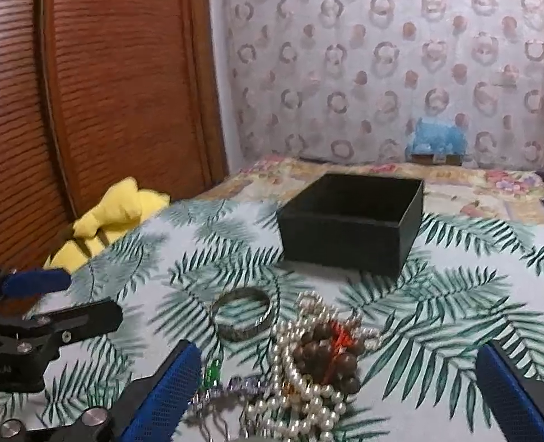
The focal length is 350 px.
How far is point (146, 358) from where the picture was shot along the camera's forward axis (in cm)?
27.1

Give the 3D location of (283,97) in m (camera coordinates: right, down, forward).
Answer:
(0.053, -0.853, 2.293)

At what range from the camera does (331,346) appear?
0.664ft

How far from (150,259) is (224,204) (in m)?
0.17

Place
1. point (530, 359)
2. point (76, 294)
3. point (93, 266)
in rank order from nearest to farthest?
1. point (530, 359)
2. point (76, 294)
3. point (93, 266)

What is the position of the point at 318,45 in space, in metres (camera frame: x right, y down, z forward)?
(0.255, -1.153, 2.038)

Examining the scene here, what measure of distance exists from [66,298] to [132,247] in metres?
0.13

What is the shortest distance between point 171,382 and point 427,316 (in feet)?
0.74

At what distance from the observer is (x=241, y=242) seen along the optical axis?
0.43 metres

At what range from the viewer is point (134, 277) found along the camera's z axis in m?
0.40

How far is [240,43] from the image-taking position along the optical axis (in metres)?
2.25

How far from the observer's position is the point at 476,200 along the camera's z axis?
1.09m

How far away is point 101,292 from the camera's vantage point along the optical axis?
15.05 inches

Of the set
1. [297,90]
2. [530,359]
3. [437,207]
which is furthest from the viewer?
[297,90]

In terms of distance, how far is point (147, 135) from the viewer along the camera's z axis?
124.1 cm

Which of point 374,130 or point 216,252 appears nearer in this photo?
point 216,252

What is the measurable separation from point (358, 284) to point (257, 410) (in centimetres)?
16.3

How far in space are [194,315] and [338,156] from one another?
6.947ft

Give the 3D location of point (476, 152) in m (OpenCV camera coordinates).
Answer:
(1.252, -0.460, 1.856)

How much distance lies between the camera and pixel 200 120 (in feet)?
5.00

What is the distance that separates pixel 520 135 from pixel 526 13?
80.3 cm

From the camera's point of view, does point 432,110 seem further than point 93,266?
Yes

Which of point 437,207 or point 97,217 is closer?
point 97,217
